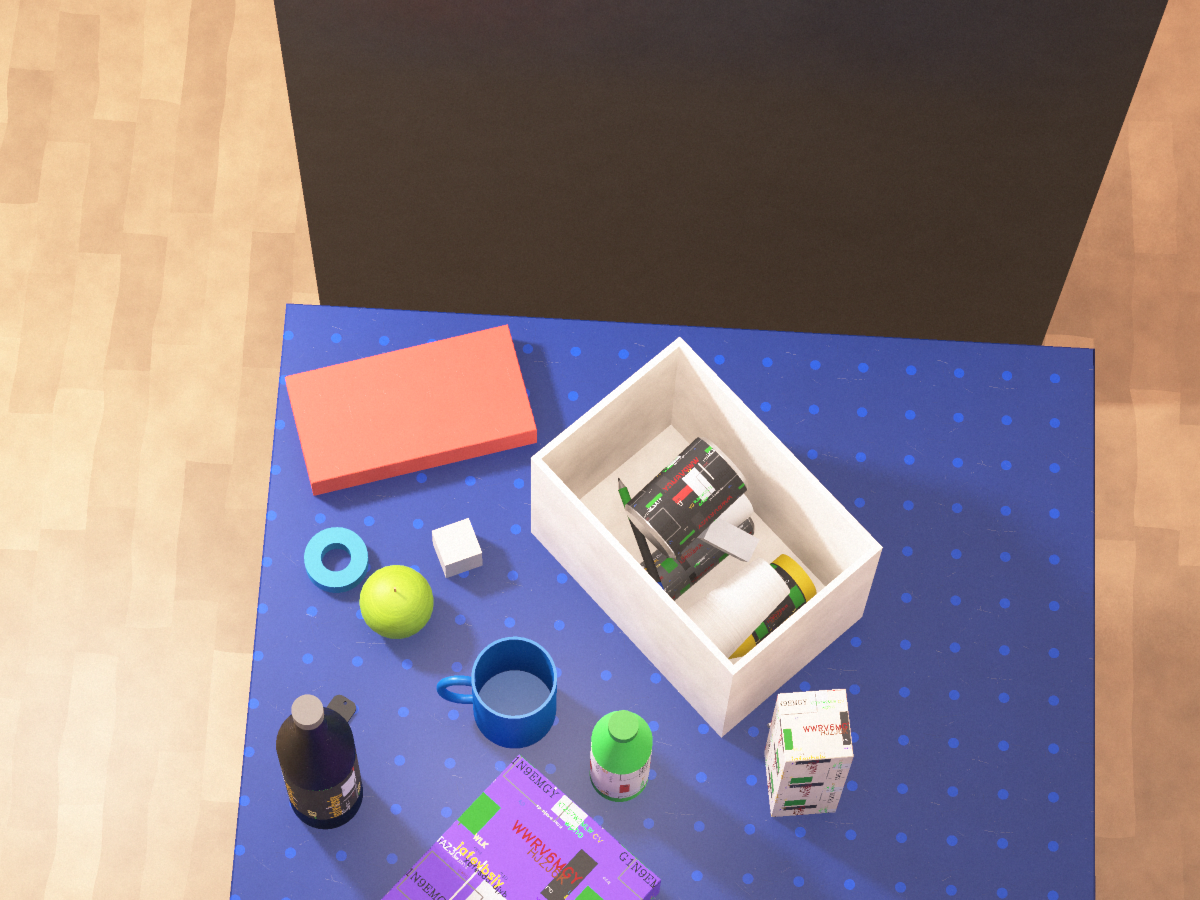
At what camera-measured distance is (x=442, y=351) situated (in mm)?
3529

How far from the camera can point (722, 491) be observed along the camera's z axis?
10.941ft

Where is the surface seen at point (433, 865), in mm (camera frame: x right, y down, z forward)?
(-167, 416, 3309)

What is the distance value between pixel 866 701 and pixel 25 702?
4.012 ft

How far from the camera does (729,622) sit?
10.969 ft

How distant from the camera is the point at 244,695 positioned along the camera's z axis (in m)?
4.150

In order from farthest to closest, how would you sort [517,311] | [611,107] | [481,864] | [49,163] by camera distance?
[49,163] → [517,311] → [611,107] → [481,864]

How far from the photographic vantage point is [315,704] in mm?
3113

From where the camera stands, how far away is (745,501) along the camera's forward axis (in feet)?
11.213

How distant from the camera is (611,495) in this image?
3.512 metres

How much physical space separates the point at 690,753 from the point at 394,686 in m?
0.315

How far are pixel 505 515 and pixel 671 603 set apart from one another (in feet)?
1.064

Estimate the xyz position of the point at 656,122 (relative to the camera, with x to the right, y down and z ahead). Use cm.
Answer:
(6.2, -35.7, 359.7)

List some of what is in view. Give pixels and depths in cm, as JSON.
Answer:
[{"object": "pen", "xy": [640, 538], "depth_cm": 342.1}, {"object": "can", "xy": [686, 497], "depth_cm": 332.6}]

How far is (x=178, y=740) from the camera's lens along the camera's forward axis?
4.128 meters

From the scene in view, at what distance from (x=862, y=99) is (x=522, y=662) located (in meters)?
0.703

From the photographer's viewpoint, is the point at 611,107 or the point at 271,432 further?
the point at 271,432

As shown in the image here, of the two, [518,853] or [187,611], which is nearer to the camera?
[518,853]
